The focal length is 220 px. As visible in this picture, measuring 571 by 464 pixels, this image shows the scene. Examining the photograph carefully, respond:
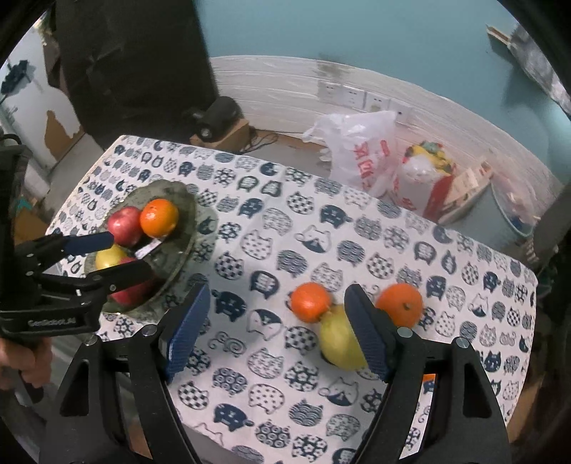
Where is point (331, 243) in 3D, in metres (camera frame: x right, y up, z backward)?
(0.078, -0.018, -0.303)

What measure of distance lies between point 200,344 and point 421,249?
33.3 cm

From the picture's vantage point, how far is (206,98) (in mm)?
843

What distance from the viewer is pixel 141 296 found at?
0.814 feet

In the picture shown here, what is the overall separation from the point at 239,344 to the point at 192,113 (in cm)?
90.6

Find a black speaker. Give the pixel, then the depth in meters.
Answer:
(218,114), 0.819 meters

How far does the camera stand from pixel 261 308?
10.46 inches

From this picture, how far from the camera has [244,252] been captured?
0.292 metres

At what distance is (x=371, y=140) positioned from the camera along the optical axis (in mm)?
604

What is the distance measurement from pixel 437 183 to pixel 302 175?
0.437 m

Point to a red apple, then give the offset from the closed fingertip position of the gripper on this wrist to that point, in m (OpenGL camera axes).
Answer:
[124,225], offset (-0.251, 0.046, -0.172)

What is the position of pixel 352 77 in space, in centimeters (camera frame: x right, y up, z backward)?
(25.3, 51.2, -57.0)

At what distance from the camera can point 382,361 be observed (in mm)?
63

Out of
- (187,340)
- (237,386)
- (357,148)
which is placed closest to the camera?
(187,340)

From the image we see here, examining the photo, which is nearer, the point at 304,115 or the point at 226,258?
the point at 226,258

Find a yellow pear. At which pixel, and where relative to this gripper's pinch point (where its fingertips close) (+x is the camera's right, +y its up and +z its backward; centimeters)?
[109,257], offset (-26.3, -0.5, -14.3)

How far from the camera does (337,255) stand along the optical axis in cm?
29.5

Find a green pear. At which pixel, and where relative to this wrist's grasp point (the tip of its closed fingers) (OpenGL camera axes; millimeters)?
(339, 343), offset (63, -76, -66)

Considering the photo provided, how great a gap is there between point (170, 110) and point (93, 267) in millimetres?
700

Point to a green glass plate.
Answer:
[186,218]

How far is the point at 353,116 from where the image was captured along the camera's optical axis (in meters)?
0.623

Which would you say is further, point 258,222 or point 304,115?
point 304,115
